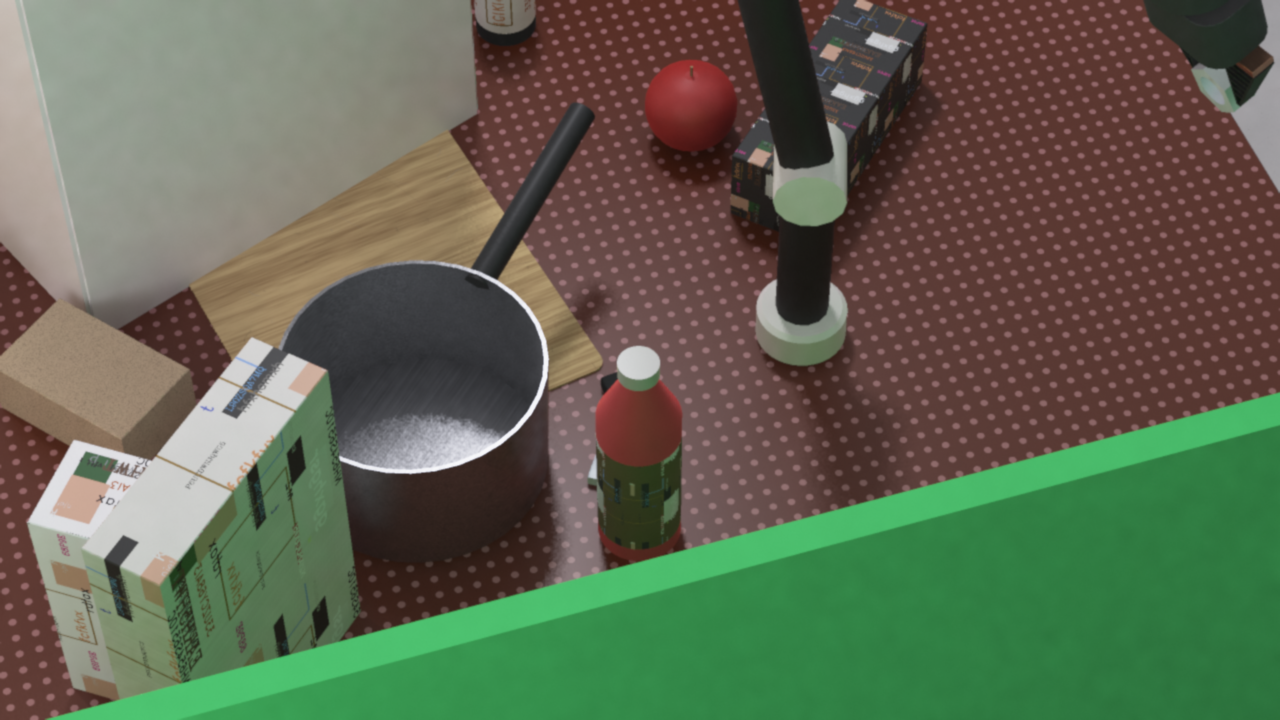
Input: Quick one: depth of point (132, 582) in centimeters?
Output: 187 cm
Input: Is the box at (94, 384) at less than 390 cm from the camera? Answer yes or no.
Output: yes
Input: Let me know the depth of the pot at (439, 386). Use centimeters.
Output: 231 cm
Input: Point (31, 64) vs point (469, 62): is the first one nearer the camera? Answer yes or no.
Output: yes
